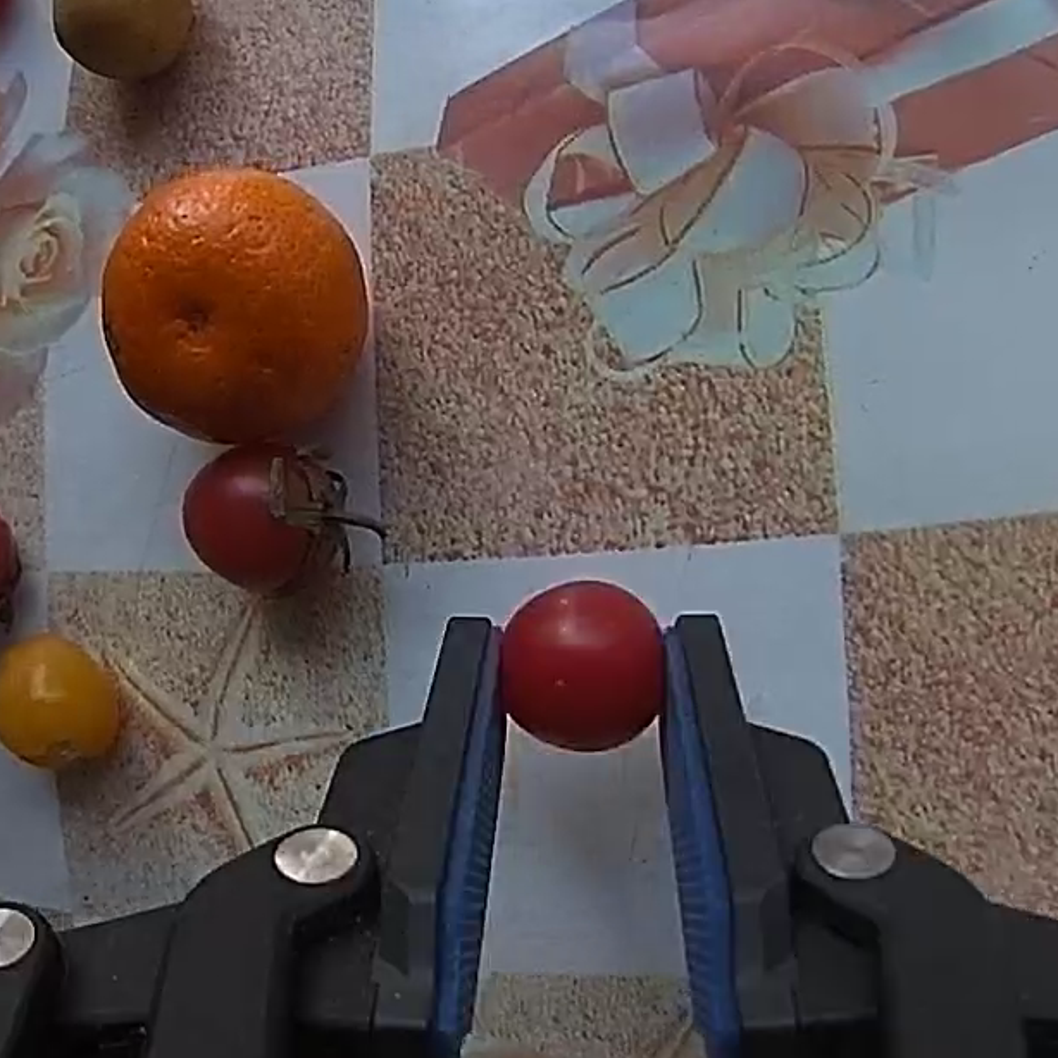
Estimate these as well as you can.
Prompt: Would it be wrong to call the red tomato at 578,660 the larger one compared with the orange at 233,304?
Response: yes

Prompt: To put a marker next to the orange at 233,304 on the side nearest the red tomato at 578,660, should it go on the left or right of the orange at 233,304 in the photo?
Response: right

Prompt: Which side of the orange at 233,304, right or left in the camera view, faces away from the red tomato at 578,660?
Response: left

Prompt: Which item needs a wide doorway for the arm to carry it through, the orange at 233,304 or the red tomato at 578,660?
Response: the orange

